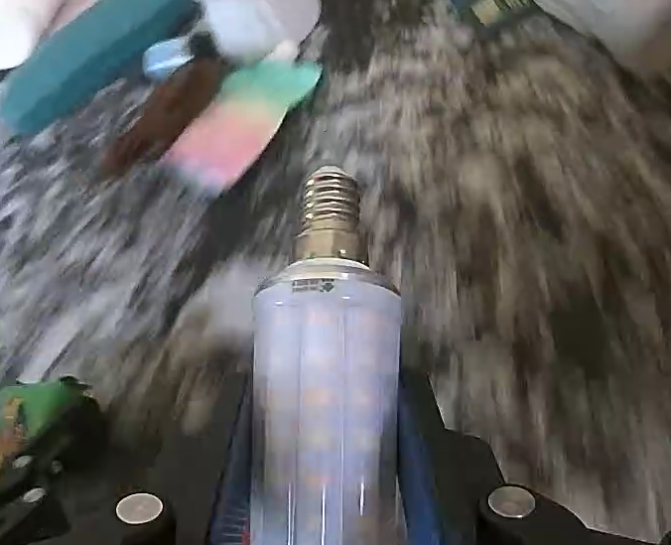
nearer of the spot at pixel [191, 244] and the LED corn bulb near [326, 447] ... the LED corn bulb near [326, 447]
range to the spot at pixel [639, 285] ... 16.9 cm
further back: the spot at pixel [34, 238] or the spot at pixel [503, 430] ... the spot at pixel [34, 238]
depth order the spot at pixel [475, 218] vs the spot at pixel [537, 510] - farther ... the spot at pixel [475, 218]
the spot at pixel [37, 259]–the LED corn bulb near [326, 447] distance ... 26.7 cm
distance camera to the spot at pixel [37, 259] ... 31.4 cm
